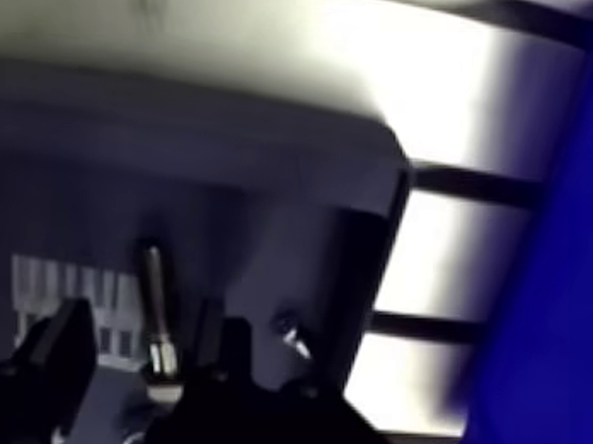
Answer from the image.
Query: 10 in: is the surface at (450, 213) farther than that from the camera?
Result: nope
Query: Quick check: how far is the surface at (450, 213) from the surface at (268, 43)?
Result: ~7.1 cm
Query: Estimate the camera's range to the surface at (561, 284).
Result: ~16.3 cm
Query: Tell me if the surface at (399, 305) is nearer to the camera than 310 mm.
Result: yep
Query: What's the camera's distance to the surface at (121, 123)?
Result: ~13.8 cm
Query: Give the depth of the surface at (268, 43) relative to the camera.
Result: ~16.1 cm
